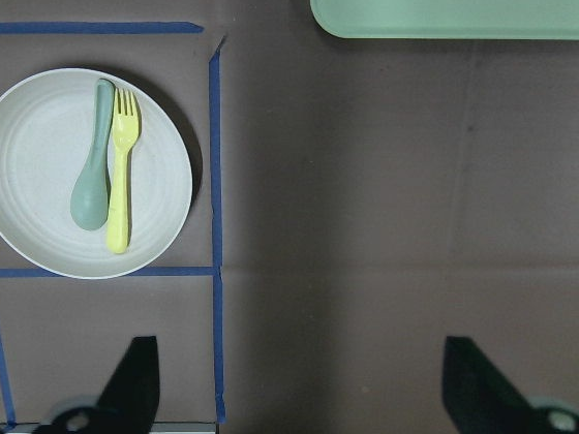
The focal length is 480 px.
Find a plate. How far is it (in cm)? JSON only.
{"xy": [35, 132], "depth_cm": 46.3}
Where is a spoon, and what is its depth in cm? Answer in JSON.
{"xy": [88, 209], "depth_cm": 47.2}
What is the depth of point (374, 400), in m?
0.555
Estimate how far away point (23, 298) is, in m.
0.518
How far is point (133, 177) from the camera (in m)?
0.477
